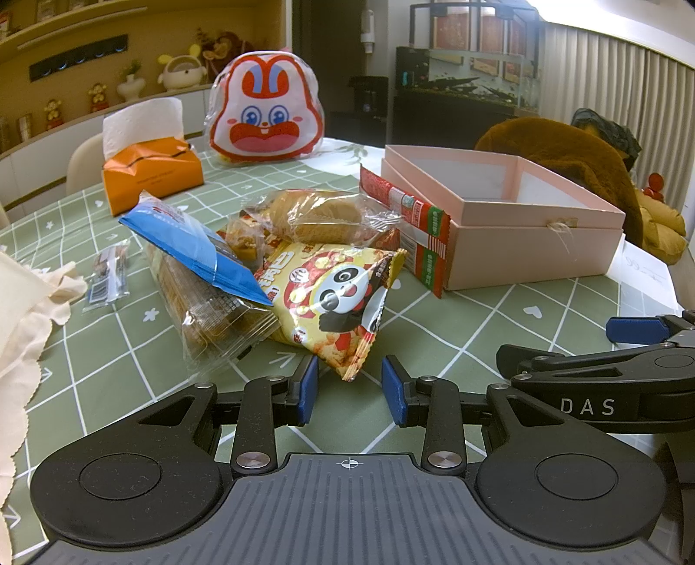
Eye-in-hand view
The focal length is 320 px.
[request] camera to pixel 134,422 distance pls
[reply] 2.5 in
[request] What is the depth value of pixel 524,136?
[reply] 26.1 in
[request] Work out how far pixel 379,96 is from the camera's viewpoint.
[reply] 82.4 in
